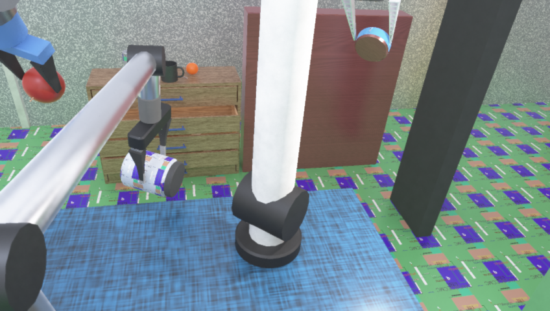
### how far away is the can near (372, 44) from the camera in this shot
(in millimetres) A rough figure will do.
Around 966 mm.

### Range to the jar near (156, 174), in millimetres? A rough figure will do.
Around 854 mm.

### Less than 2000 mm from the camera: is that where the point at (137, 164) is?
Yes.

